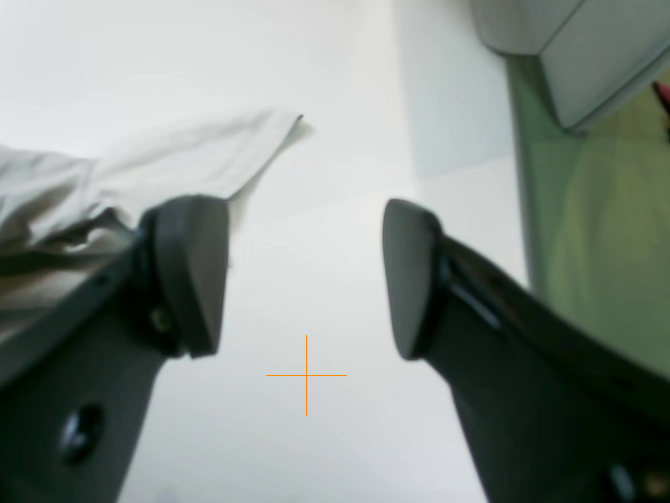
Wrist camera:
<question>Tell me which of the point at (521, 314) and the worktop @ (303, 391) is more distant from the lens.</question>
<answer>the worktop @ (303, 391)</answer>
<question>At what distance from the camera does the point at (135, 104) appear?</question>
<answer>12.1 inches</answer>
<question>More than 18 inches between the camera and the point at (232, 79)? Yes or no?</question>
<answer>no</answer>
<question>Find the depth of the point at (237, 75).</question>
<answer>13.5 inches</answer>
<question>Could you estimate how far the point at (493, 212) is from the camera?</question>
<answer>14.1 inches</answer>
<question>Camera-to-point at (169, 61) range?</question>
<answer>13.0 inches</answer>
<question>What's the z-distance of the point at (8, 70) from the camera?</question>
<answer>11.4 inches</answer>
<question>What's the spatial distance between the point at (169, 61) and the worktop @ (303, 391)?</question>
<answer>11.9 inches</answer>
